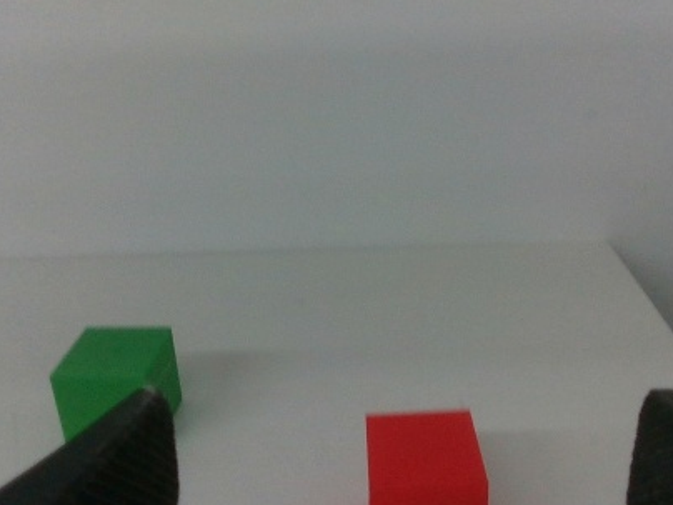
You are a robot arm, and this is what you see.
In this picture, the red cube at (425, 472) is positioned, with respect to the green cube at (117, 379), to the right.
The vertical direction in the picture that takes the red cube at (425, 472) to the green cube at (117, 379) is up.
